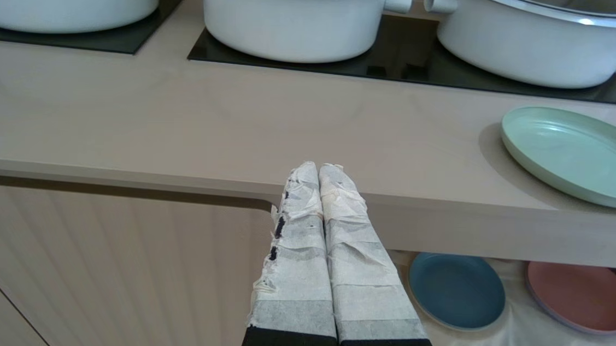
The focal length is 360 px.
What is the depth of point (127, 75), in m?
0.50
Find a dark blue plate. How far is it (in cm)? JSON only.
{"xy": [456, 291], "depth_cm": 75.0}
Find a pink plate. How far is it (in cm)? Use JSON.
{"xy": [582, 297], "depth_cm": 74.4}
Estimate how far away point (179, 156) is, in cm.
38.4
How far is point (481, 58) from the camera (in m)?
0.61
